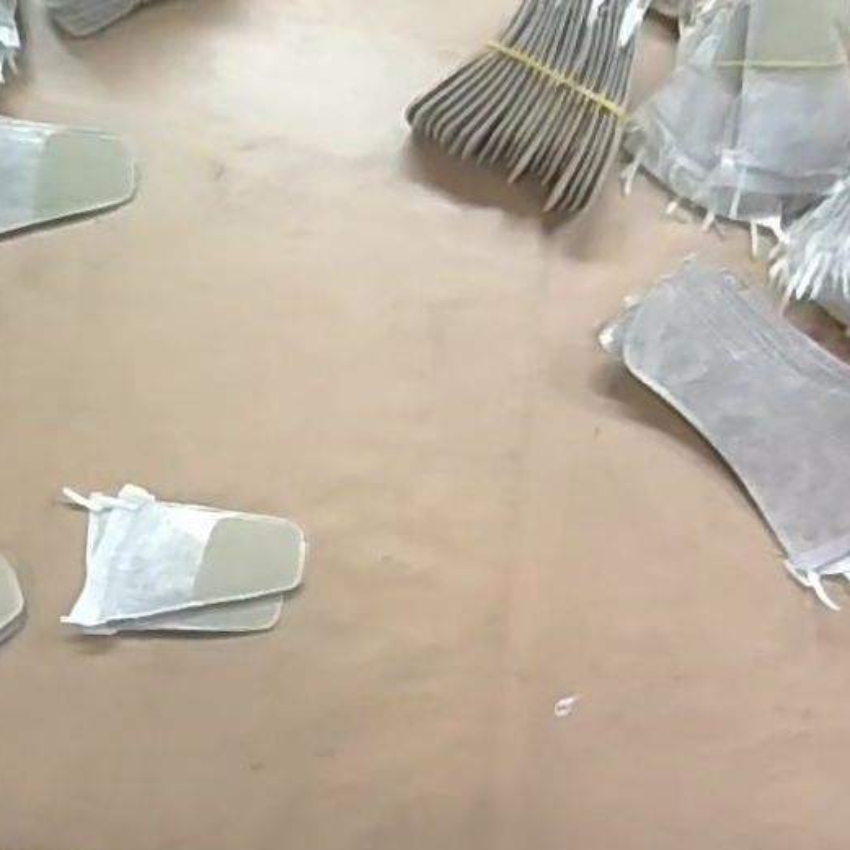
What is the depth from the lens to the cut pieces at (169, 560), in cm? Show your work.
Edges: (84, 560), (305, 564)
Actual span across the view ≈ 10.2 cm
Span in the image = √((305 − 84)² + (564 − 560)²) = 221 px
Focal length ≈ 980 px
Distance from the camera = focal length × actual span / span in the image = 980 × 10.2 / 221 = 45.2 cm
